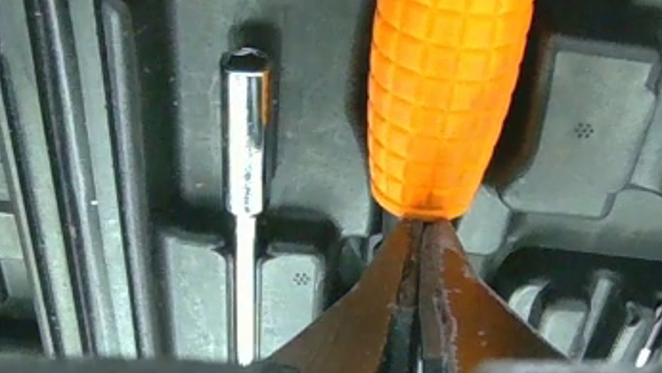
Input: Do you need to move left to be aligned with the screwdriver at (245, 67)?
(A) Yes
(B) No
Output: A
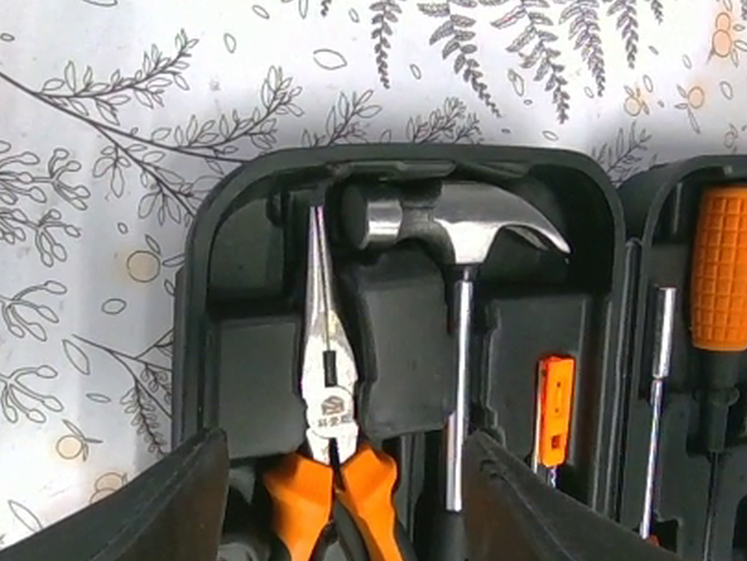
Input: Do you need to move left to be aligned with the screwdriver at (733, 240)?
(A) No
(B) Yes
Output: A
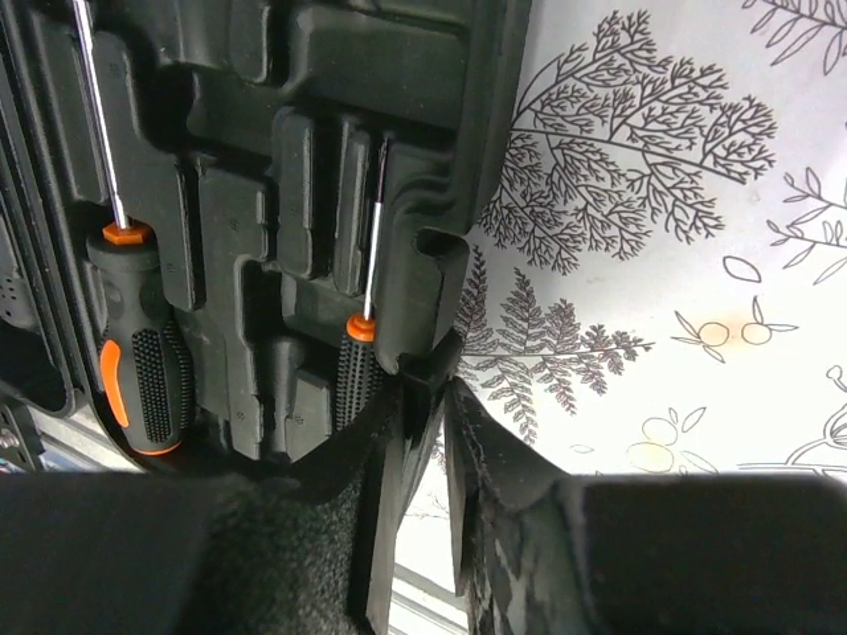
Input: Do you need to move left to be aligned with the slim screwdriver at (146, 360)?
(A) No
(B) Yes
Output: B
